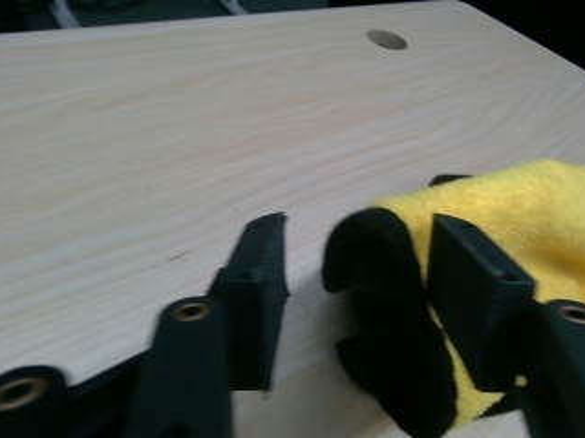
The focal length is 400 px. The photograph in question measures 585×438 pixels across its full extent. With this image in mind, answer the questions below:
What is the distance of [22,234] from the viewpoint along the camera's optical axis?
0.696 feet

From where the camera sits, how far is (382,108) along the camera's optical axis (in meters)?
0.35

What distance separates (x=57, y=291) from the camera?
19.4cm

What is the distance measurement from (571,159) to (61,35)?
1.506 feet

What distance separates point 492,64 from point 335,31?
0.636 ft

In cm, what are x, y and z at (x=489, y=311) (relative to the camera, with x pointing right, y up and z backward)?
(3.7, -1.7, -7.1)

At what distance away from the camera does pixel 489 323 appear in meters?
0.07

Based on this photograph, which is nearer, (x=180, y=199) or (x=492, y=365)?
(x=492, y=365)

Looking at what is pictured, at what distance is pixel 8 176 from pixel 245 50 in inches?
9.02

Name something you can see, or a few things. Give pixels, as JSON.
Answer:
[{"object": "cloth", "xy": [375, 274]}]

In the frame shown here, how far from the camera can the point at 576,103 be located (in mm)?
426

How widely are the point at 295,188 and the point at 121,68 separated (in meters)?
0.18

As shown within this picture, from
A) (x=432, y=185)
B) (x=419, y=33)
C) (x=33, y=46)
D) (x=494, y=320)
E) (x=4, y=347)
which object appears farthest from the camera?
(x=419, y=33)

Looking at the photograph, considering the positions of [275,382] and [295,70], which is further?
[295,70]

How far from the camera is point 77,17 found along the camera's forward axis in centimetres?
169.7

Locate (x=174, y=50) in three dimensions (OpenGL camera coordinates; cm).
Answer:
(-10.3, 14.9, -35.8)

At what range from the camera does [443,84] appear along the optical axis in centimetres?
40.0

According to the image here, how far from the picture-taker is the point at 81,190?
0.24 metres
